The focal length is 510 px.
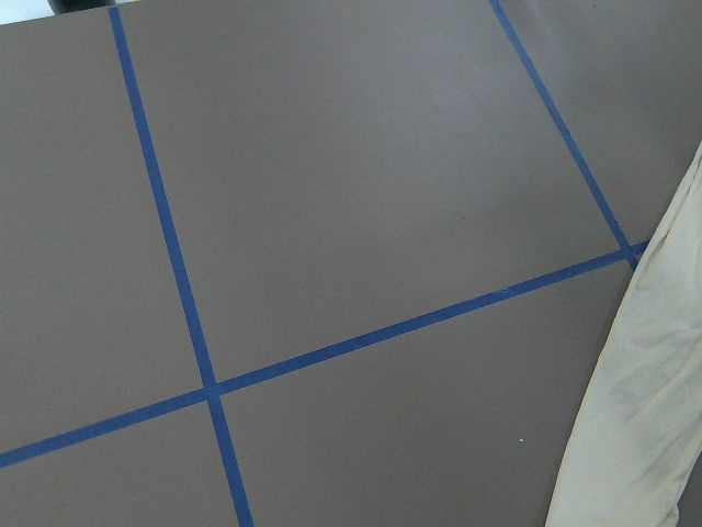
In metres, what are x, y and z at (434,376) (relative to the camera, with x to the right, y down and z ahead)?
(0.070, 0.092, 0.429)

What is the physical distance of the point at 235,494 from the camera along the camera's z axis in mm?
383

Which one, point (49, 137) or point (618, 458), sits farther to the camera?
point (49, 137)

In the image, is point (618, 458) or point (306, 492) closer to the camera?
point (306, 492)

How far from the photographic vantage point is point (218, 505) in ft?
1.25

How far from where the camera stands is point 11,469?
0.37 m

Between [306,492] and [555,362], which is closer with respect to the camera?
[306,492]

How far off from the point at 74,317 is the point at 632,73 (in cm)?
61.2

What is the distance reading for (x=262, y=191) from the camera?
1.531ft

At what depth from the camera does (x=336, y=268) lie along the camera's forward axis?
450 millimetres

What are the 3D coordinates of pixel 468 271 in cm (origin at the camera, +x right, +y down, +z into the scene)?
(10.7, 0.5, 46.3)

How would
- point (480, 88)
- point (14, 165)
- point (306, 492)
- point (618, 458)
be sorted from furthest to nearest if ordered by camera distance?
point (480, 88) > point (14, 165) > point (618, 458) > point (306, 492)

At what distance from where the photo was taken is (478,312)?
17.80 inches

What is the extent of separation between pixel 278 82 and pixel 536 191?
10.89 inches

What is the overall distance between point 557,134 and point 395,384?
30.9 centimetres

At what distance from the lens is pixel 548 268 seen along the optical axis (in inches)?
18.63

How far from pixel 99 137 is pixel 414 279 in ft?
1.03

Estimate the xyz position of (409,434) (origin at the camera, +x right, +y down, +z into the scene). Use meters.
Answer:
(0.047, 0.135, 0.412)

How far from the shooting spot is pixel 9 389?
1.278 ft

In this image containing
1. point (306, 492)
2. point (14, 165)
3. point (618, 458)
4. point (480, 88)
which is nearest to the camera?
point (306, 492)

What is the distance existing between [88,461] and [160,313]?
4.77 inches

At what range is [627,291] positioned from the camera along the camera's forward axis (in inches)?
18.55

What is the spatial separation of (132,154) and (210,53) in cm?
13.3
